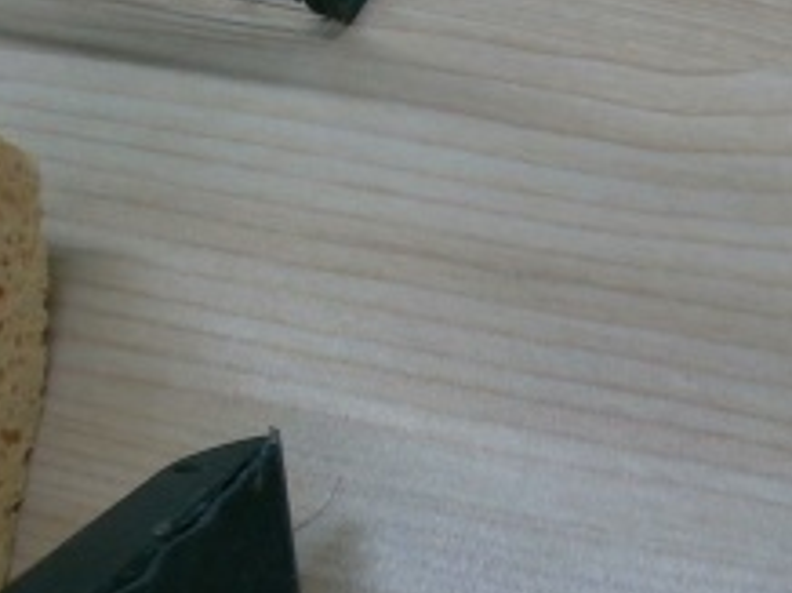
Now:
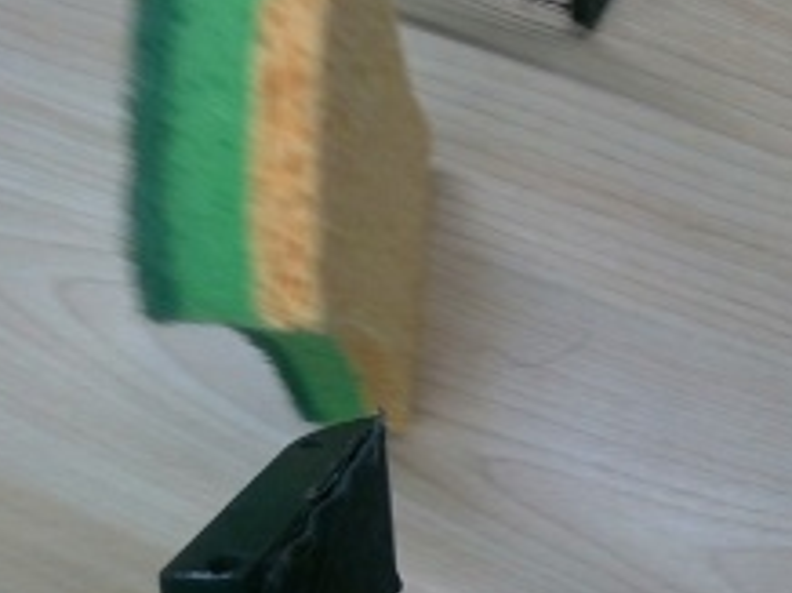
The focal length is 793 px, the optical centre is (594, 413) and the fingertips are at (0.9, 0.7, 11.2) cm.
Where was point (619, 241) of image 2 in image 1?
[397, 317]
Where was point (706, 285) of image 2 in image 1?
[557, 368]
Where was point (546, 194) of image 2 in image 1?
[271, 260]
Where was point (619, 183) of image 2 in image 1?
[395, 226]
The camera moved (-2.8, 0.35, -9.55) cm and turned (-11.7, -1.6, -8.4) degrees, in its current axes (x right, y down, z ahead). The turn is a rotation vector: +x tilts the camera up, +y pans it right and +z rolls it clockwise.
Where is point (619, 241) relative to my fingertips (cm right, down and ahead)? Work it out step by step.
In image 1: (397, 317)
Lens distortion: small
Corrected for the turn = (397, 317) rotated by (11.7, 1.6, 8.4) degrees = (440, 120)
Disparity in x = 440 − 619 = -179 px
Pixels from centre = 440 − 594 = -154 px
Depth = (focal length × move right − pixels from centre × move ahead) ÷ disparity = (793 × (-2.8) − (-154) × (-9.55)) ÷ (-179) = (-2220.4 − 1470.7) ÷ (-179) = -3691.1 ÷ (-179) = 20.6 cm
Right of the camera = (x − centre x) × depth ÷ focal length = (619 − 594) × 20.6 ÷ 793 = 0.6 cm
Down from the camera = (y − centre y) × depth ÷ focal length = (241 − 413) × 20.6 ÷ 793 = -4.5 cm
From the fingertips = (right, down, depth) − fingertips = (0.6, -4.5, 20.6) − (0.9, 0.7, 11.2) = (-0.3, -5.2, 9.4) cm
Between the fingers? no
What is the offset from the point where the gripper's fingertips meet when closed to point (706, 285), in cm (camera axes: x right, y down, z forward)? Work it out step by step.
In image 1: (557, 368)
Lens distortion: small
Corrected for the turn = (557, 368) rotated by (11.7, 1.6, 8.4) degrees = (598, 198)
Disparity in x = 598 − 706 = -108 px
Pixels from centre = 598 − 594 = 4 px
Depth = (focal length × move right − pixels from centre × move ahead) ÷ disparity = (793 × (-2.8) − 4 × (-9.55)) ÷ (-108) = (-2220.4 − (-38.2)) ÷ (-108) = -2182.2 ÷ (-108) = 20.2 cm
Right of the camera = (x − centre x) × depth ÷ focal length = (706 − 594) × 20.2 ÷ 793 = 2.9 cm
Down from the camera = (y − centre y) × depth ÷ focal length = (285 − 413) × 20.2 ÷ 793 = -3.3 cm
From the fingertips = (right, down, depth) − fingertips = (2.9, -3.3, 20.2) − (0.9, 0.7, 11.2) = (2.0, -4.0, 9.0) cm
Between the fingers? no
